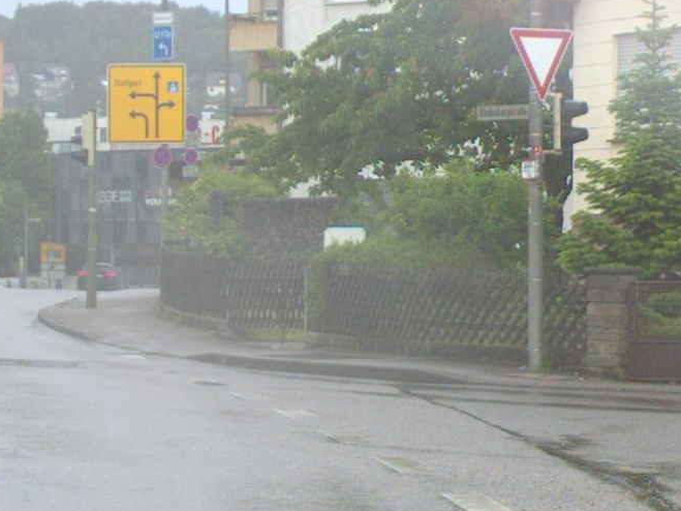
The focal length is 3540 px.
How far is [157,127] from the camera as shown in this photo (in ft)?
221

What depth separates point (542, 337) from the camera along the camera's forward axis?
37453mm

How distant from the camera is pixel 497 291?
4067 centimetres

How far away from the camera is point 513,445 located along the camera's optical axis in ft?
79.3

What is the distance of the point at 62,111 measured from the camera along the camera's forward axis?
220 feet

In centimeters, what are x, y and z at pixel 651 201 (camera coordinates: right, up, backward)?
(325, 57, -3695)

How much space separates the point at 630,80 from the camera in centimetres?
4315

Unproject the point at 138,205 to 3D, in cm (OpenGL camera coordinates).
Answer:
(-382, 94, -6731)

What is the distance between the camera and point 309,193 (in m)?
57.8

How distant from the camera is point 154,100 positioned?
67.3 meters

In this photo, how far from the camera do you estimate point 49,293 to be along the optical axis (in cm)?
6715

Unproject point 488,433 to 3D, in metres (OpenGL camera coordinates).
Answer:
(1.05, -1.27, -25.27)
